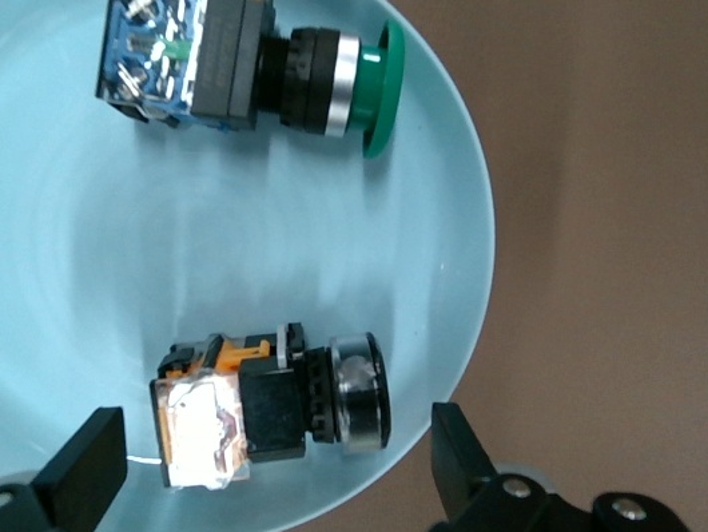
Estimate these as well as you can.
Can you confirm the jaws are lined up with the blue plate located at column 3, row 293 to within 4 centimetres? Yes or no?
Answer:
no
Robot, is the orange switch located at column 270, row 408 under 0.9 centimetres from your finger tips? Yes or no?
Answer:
no
